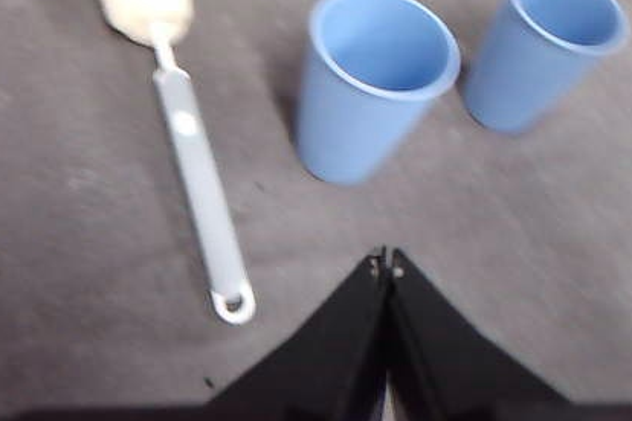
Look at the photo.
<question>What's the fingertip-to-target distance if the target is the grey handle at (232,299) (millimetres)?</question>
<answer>264 mm</answer>
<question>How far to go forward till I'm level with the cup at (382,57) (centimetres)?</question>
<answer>30.8 cm</answer>
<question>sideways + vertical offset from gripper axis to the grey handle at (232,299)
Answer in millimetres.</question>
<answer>82 mm left, 144 mm down</answer>
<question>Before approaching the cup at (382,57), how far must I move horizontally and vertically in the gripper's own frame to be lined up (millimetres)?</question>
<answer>2 mm left, 35 mm down</answer>
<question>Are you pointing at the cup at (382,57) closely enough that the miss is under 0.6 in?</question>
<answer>no</answer>
